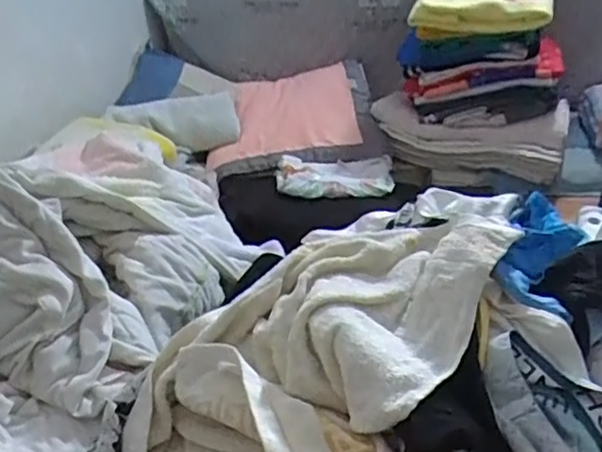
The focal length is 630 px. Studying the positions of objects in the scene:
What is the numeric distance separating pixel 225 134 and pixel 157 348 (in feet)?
2.587

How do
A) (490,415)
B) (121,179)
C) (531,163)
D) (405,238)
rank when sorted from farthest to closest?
1. (531,163)
2. (121,179)
3. (405,238)
4. (490,415)

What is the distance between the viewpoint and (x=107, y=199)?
927 mm

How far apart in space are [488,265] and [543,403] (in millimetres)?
147

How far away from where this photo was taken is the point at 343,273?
2.421 ft

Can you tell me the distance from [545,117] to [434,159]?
29.1 cm

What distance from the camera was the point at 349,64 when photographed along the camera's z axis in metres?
1.620

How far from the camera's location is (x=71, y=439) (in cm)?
74.2

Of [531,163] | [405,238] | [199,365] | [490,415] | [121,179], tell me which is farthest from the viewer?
[531,163]

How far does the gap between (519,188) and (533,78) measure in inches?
10.30

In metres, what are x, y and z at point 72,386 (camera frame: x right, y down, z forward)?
(-0.277, 0.195, 0.765)

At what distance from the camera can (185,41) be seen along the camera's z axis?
5.981 ft

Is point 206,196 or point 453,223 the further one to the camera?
point 206,196

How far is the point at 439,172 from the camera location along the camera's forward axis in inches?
60.23

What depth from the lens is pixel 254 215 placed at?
142.1 centimetres

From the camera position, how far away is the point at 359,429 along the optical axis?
1.992 feet

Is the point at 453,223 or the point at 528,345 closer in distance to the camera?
the point at 528,345

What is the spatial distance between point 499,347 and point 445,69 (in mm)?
967

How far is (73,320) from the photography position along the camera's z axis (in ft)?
2.628

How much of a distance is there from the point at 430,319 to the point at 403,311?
0.050 m

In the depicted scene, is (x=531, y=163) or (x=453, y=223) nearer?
(x=453, y=223)

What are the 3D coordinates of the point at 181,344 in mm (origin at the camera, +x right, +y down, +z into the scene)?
(-139, 138, 734)

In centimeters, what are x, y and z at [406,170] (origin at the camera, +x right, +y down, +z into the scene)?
(26.0, -13.6, 155.0)
